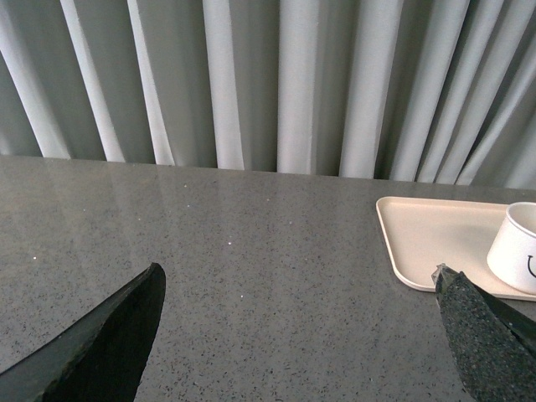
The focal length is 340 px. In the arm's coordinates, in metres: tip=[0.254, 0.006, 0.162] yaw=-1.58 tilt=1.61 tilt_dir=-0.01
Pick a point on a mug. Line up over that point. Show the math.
Mug: pixel (512, 251)
Where the gripper would land: below the image
Error right in the image ≈ 0.287 m
Error up in the image ≈ 0.244 m
Image right, in the arm's axes = (cos(yaw), sin(yaw)) = (cos(-1.58), sin(-1.58)) = (-0.009, -1.000)
Image up, in the arm's axes = (-sin(yaw), cos(yaw)) = (1.000, -0.009)
Move = error right * image right + error up * image up = 0.287 * (-0.009, -1.000) + 0.244 * (1.000, -0.009) = (0.241, -0.289) m
Goal = tip + move = (0.254, 0.006) + (0.241, -0.289) = (0.495, -0.283) m
Distance to move = sqrt(0.241^2 + (-0.289)^2) = 0.376 m
Lined up before the move (within 0.02 m)? 0.376 >= 0.02, so no
